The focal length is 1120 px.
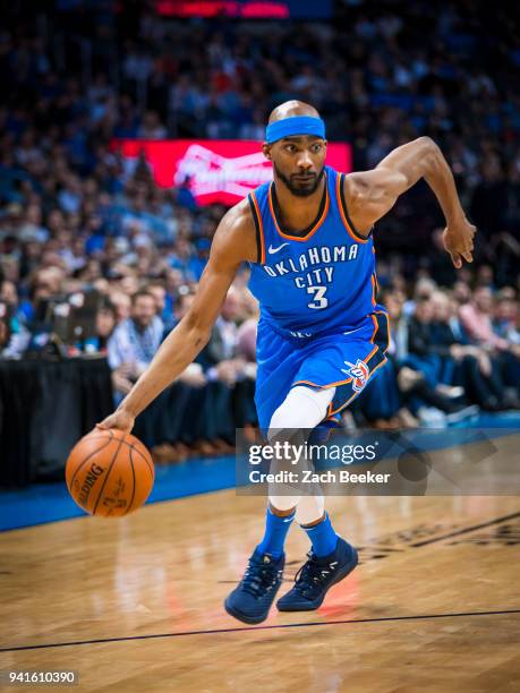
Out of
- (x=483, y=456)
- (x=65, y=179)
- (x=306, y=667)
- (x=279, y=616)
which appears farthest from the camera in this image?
(x=65, y=179)

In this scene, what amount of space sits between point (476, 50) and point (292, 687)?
62.5 ft

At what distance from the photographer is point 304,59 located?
762 inches

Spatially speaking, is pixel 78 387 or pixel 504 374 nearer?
pixel 78 387

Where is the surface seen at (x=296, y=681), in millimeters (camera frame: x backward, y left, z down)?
(-3680, -119, 1103)

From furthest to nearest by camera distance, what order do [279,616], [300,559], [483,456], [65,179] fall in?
1. [65,179]
2. [483,456]
3. [300,559]
4. [279,616]

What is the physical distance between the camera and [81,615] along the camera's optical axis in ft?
15.4

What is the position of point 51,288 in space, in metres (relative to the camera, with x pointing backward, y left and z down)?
(-9.30, 1.74, -0.49)

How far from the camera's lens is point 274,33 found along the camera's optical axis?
19.7m

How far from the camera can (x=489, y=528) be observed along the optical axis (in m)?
6.55

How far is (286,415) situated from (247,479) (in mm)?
4811

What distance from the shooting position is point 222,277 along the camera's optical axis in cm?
437

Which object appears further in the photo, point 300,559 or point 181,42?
point 181,42

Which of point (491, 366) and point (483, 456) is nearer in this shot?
point (483, 456)

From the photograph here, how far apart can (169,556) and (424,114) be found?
1444cm

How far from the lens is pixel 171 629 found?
4418mm

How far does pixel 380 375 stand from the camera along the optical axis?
1177 centimetres

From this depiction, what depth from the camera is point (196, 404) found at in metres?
10.1

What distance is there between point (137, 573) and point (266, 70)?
1411cm

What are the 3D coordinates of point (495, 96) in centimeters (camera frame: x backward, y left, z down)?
(-2005, -423, -448)

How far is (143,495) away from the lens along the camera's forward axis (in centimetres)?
416

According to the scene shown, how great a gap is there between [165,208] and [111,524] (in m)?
8.24

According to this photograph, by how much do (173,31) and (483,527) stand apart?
45.6 feet
